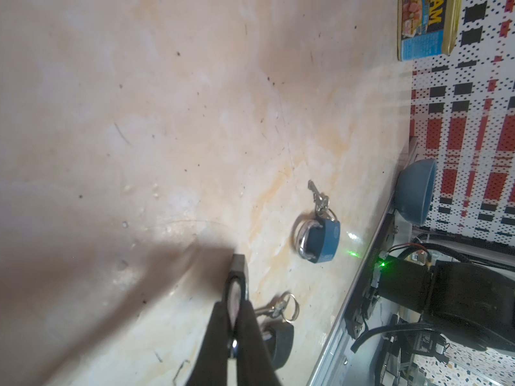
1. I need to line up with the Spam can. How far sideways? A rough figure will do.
9 inches right
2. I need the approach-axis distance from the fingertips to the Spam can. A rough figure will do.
10 inches
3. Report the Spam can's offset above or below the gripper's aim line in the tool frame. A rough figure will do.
6 inches up
